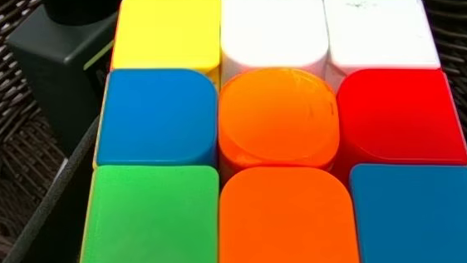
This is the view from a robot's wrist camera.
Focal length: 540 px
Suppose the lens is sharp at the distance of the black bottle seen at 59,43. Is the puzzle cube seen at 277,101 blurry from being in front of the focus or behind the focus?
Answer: in front of the focus
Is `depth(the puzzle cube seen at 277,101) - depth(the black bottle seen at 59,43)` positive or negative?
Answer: negative
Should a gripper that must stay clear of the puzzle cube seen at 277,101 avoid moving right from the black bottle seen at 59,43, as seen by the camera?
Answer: yes
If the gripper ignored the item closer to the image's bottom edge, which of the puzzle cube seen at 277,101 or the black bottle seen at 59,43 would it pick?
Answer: the black bottle
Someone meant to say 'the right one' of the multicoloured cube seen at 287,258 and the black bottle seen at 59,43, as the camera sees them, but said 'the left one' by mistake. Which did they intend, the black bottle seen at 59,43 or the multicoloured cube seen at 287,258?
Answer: the multicoloured cube
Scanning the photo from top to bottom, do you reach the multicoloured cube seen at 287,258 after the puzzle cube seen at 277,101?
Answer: yes
